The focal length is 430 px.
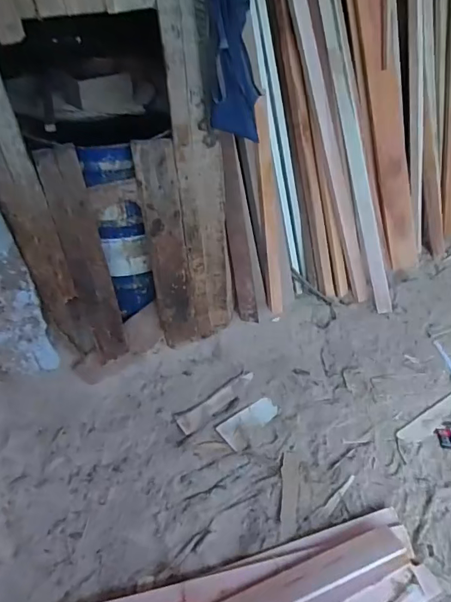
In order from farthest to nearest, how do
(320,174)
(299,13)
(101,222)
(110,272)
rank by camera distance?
1. (320,174)
2. (299,13)
3. (110,272)
4. (101,222)

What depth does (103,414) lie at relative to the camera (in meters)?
1.77

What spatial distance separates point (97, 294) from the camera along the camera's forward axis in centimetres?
156.2

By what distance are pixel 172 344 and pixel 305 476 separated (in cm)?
75.9

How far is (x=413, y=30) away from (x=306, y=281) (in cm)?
127.3

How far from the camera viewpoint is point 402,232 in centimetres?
229.9

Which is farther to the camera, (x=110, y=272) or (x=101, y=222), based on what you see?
(x=110, y=272)

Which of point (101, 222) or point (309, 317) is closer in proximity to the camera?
point (101, 222)

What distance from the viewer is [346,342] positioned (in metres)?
2.04

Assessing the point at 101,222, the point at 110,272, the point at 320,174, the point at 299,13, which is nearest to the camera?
the point at 101,222

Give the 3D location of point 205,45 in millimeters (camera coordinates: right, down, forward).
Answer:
(-55, -707, 1209)

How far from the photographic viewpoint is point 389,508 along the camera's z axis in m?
1.46

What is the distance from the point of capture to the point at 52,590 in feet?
4.57

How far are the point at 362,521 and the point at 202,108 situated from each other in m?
1.42

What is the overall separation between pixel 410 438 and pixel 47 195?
156.1cm

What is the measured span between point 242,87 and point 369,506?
1.43 meters

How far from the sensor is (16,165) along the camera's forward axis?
1.19 meters

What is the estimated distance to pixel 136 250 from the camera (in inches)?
64.05

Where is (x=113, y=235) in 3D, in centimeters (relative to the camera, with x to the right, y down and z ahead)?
(-39.2, -22.8, 151.9)

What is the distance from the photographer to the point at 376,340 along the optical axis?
2.05 meters

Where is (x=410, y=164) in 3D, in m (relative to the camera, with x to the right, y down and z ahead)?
(0.957, -0.705, 2.246)

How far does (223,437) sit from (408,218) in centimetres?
150.4

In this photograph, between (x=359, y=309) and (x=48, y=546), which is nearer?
(x=48, y=546)
